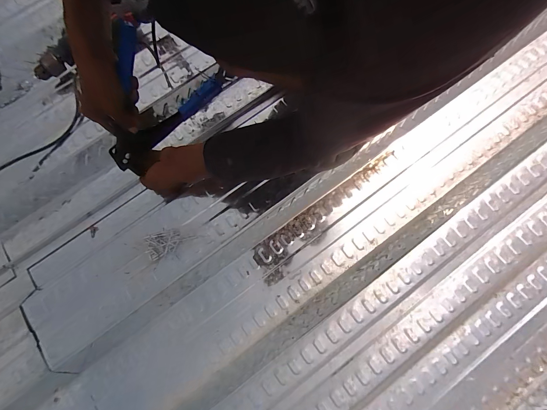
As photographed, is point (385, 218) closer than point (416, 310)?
No

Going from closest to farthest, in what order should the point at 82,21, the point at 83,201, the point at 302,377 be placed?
the point at 82,21
the point at 302,377
the point at 83,201

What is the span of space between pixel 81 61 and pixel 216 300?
16.76 inches

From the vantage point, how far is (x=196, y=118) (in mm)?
613

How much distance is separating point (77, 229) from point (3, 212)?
0.481 ft

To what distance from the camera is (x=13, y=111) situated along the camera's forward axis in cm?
64.0

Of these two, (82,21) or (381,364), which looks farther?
(381,364)

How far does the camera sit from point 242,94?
0.628m

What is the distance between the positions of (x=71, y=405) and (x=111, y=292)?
217mm

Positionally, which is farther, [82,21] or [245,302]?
[245,302]

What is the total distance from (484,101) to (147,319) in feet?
2.698

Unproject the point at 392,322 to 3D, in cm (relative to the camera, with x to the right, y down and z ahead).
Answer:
(19.7, 19.5, 46.0)

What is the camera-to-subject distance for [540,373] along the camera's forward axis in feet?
1.554

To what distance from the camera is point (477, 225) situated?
0.492 metres

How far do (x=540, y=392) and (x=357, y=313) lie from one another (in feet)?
1.082

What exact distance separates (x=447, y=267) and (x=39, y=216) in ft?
2.608

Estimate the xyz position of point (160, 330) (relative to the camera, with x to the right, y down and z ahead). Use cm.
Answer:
(-20.8, 23.1, 50.9)

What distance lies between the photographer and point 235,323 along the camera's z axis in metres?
0.510

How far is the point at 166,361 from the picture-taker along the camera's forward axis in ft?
1.654

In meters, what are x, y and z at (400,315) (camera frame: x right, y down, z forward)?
(0.213, 0.184, 0.462)

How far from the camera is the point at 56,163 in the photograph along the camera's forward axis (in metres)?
0.562

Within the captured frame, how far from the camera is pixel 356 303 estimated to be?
46.7cm

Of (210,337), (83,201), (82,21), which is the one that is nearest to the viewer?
(82,21)
